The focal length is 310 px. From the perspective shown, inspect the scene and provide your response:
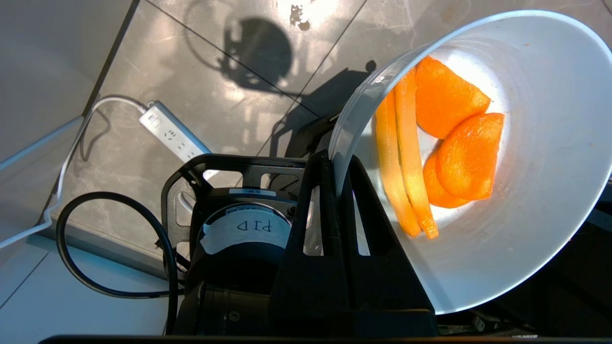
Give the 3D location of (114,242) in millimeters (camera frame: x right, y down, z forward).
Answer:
(-559, 191, 895)

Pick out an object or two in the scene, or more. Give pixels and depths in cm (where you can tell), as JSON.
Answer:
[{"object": "dish", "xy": [536, 201]}, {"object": "white power strip", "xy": [174, 134], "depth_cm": 72.6}, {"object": "scraps", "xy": [444, 144]}, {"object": "black cable", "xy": [60, 237]}]

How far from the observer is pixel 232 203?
10.75 inches

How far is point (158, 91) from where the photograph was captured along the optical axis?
703 mm

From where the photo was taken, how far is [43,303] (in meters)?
0.686

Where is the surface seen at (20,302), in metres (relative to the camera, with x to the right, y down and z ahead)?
(-0.614, 0.270, 0.661)

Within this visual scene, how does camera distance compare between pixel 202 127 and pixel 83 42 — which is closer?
pixel 83 42

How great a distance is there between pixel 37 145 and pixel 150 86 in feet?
0.879

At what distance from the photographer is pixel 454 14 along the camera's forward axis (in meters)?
0.702

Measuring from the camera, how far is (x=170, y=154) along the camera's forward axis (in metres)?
0.777

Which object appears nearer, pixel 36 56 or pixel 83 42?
pixel 36 56

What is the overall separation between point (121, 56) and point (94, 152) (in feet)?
0.830

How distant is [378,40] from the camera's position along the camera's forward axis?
0.706 metres

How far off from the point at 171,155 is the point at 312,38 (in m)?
0.442

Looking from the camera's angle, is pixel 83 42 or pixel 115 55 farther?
pixel 115 55

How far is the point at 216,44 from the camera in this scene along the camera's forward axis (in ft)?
2.198

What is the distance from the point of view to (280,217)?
0.913 ft

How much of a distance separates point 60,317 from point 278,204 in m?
0.721
